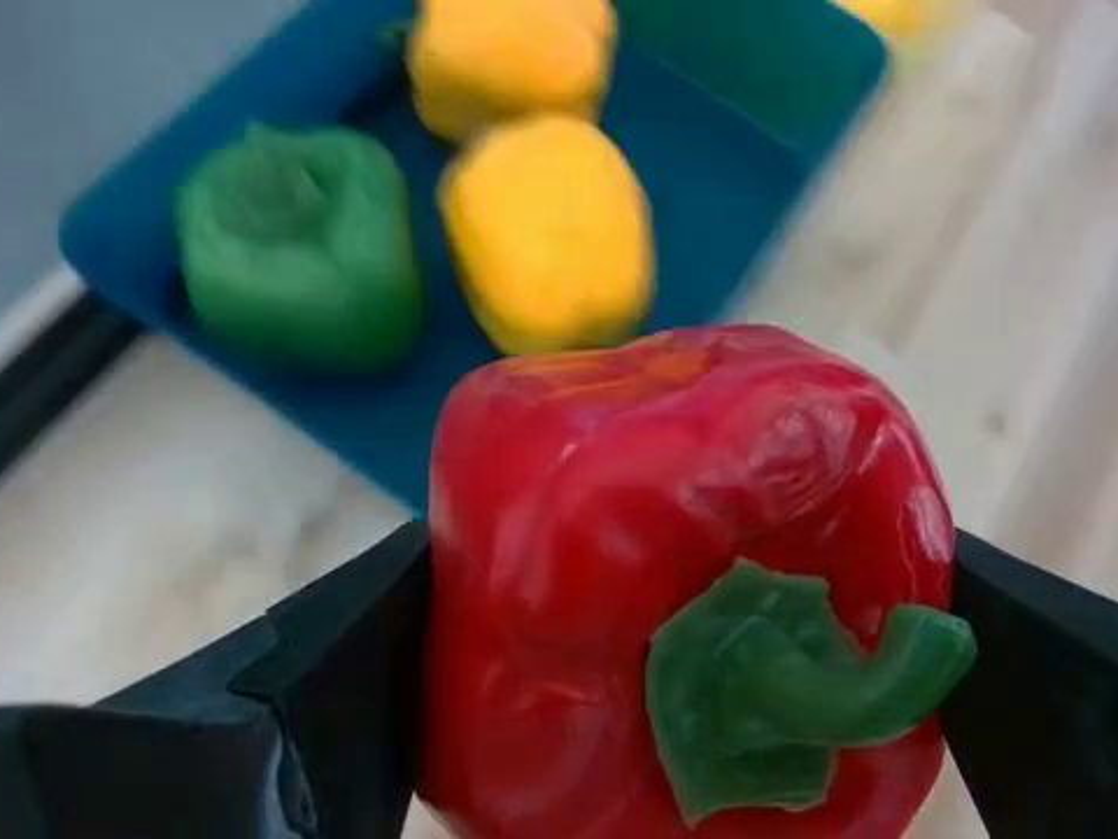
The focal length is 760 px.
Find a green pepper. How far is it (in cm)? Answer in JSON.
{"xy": [289, 210], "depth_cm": 22.5}
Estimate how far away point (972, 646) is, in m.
0.082
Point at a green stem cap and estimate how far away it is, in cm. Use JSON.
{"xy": [772, 695], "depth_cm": 7.9}
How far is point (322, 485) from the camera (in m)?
0.279
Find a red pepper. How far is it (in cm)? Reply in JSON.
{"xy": [699, 651], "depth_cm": 7.9}
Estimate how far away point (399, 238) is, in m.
0.238
